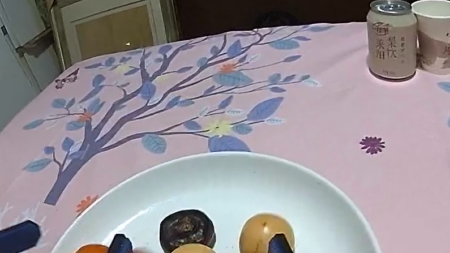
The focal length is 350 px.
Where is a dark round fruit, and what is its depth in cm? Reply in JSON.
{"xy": [185, 227], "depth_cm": 26.6}
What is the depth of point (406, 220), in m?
0.244
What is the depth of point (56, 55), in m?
1.626
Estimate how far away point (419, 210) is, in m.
0.245
